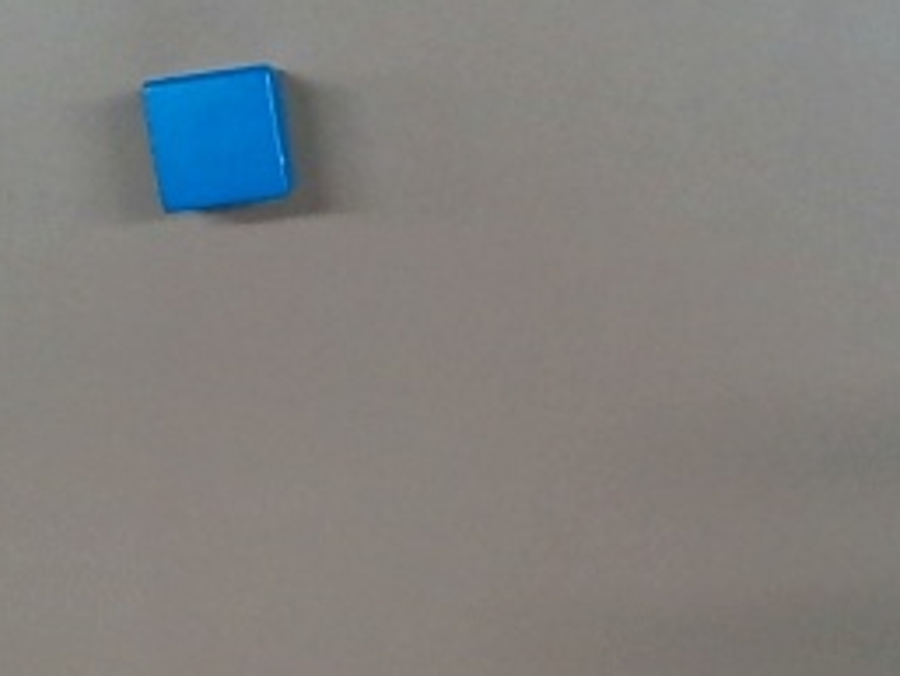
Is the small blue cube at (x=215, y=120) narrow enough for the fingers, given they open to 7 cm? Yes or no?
Yes
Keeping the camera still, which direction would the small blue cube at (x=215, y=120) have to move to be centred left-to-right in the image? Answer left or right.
Right
